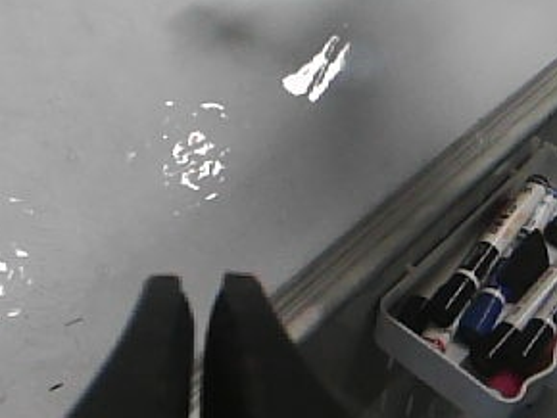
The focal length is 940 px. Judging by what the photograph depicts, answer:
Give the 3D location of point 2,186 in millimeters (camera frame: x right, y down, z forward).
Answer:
(-84, -6, 286)

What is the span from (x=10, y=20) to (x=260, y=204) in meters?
0.111

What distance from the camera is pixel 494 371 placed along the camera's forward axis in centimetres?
52.5

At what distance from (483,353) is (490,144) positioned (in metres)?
0.153

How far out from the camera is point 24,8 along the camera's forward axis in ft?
0.981

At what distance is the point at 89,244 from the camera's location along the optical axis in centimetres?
30.1

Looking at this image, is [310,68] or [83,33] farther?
[310,68]

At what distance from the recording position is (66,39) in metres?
0.307

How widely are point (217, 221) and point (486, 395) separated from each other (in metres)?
0.235

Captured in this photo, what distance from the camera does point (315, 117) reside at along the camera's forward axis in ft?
1.207

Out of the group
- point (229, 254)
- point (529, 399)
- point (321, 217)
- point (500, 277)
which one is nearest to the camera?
point (229, 254)

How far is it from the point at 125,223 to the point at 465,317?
285 millimetres

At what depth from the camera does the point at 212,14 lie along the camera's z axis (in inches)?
13.62

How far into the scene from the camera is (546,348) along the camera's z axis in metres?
0.525

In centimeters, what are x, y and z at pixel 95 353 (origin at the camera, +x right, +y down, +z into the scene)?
(-5.7, 4.4, 29.8)

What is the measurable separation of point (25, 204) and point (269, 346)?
0.209 m

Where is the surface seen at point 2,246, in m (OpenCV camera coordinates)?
(-0.083, 0.011, 0.284)

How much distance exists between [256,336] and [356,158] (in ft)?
0.929

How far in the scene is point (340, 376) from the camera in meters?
0.545

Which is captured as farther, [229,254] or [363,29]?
[363,29]

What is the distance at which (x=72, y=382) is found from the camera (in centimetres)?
29.2

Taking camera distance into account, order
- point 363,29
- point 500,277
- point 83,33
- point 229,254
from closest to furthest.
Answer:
point 83,33, point 229,254, point 363,29, point 500,277

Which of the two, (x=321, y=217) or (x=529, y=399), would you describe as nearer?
(x=321, y=217)
